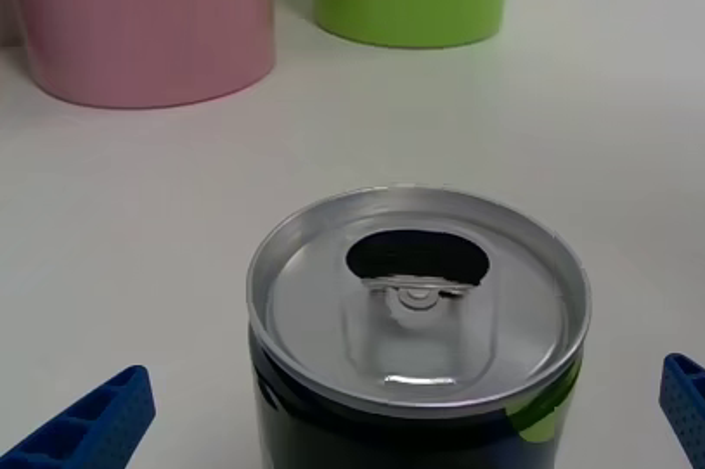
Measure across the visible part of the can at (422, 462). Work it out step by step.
Physical span ≈ 4.5 cm
Edges: (264, 462), (553, 462)
Span in the image = 553 − 264 = 289 px
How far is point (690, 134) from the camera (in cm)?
38.9
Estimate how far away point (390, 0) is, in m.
0.473
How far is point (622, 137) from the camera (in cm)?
38.1
